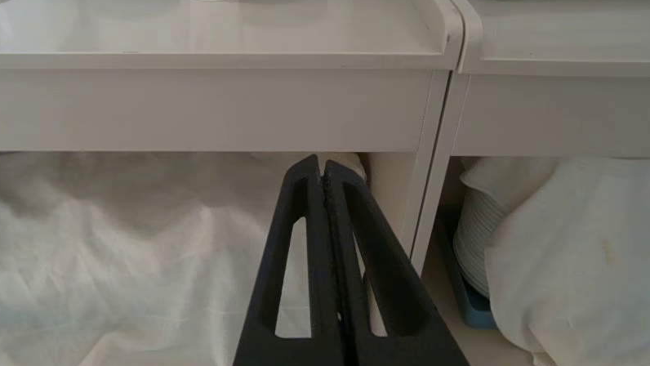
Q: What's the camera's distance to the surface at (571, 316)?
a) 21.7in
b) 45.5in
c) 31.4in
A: c)
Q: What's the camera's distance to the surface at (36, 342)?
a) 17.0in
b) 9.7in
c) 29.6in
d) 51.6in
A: c)
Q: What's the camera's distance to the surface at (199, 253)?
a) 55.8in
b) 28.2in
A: b)
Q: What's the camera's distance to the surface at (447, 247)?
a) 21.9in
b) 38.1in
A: b)
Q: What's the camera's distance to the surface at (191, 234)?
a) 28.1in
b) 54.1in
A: a)
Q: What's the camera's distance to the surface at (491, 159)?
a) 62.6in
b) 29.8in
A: b)
